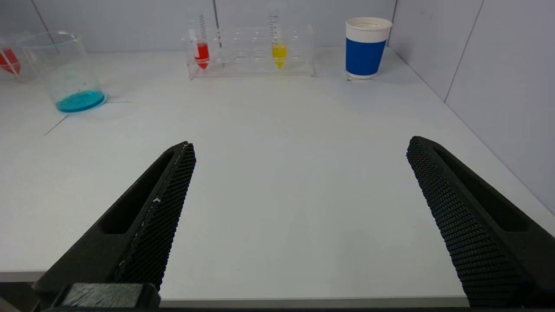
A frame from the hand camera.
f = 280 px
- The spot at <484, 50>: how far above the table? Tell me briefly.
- Its height is 3.6 inches.
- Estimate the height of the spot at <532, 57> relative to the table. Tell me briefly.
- Its height is 4.3 inches.
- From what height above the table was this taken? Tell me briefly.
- It's 8.3 inches up.
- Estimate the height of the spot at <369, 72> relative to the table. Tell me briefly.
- It's 0.6 inches up.
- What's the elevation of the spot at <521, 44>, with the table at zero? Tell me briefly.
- It's 4.5 inches up.
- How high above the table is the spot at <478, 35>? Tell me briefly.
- Its height is 4.1 inches.
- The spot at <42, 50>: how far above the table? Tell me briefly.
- It's 3.8 inches up.
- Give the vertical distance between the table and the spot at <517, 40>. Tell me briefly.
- It's 4.6 inches up.
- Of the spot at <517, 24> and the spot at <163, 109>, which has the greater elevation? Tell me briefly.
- It's the spot at <517, 24>.
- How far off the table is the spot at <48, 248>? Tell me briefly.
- Its height is 0.0 inches.
